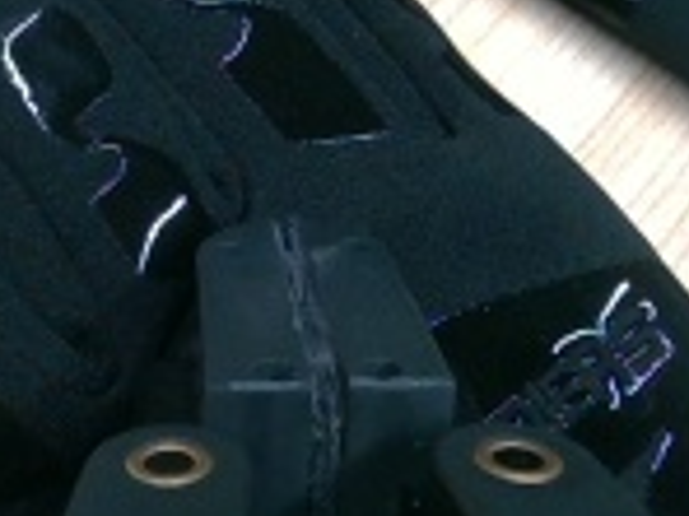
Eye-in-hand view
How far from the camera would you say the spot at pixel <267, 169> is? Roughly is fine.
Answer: 4 in
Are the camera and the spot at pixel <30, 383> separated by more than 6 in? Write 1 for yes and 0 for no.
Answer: 0
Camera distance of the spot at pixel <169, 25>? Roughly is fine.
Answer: 4 in
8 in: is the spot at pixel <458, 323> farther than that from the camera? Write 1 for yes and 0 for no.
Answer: 0
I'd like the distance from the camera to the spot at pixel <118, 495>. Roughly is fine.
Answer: 3 in
